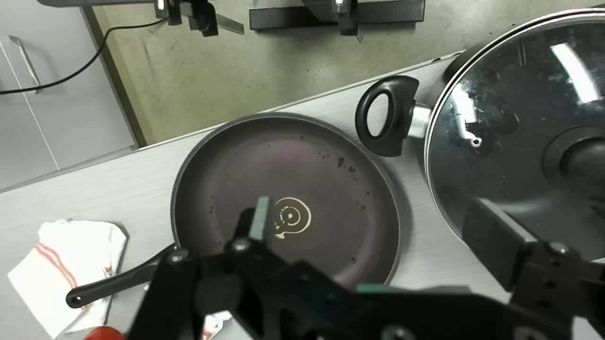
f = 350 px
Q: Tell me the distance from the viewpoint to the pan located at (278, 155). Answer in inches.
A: 19.4 inches.
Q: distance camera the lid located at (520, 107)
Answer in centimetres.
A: 31.6 centimetres.
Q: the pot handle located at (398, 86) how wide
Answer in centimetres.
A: 5.7 centimetres.
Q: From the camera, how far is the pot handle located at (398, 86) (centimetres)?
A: 33.6 centimetres.
